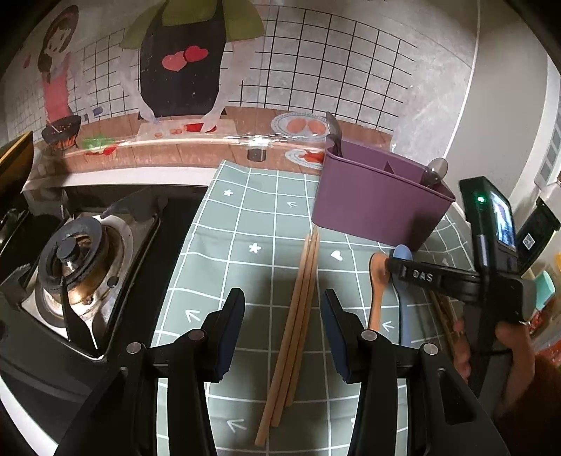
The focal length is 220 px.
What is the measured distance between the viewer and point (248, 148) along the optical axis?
0.358 meters

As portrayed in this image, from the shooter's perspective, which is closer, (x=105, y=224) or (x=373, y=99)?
(x=105, y=224)

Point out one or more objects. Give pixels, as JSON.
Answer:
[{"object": "gas burner", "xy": [74, 256]}]

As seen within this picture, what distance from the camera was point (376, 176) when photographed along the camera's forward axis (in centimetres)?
22.4

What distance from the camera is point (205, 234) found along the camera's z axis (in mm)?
251

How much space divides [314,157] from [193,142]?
0.224 meters

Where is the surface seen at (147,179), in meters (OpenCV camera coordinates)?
(-0.250, -0.108, 0.335)

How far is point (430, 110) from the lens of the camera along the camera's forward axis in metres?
0.288

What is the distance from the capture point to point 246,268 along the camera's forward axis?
23.1 cm

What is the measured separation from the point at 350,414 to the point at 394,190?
242 millimetres

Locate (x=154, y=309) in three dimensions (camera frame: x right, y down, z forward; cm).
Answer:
(-12.3, 7.0, 17.4)

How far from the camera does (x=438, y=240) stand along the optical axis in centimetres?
30.9

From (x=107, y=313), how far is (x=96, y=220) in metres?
0.124

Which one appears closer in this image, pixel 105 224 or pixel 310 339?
pixel 310 339

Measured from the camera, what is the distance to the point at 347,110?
314mm

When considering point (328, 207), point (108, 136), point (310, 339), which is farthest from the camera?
point (108, 136)

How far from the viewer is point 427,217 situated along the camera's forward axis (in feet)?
0.790

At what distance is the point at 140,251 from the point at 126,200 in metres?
0.064
